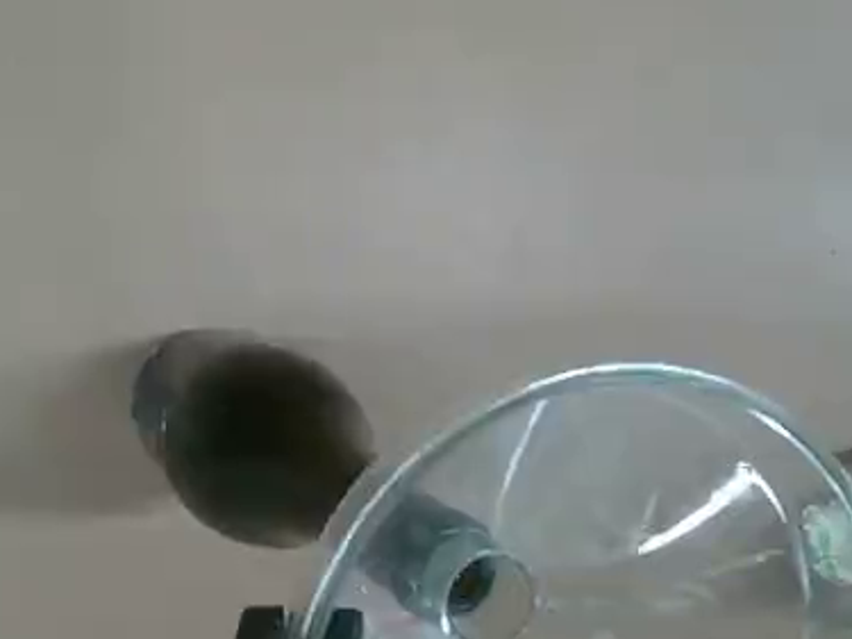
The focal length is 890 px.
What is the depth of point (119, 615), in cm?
48.7
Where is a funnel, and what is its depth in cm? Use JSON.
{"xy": [641, 583], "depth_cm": 18.3}
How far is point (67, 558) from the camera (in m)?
0.474
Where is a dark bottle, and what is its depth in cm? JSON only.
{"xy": [255, 437], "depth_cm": 33.3}
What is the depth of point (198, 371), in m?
0.387
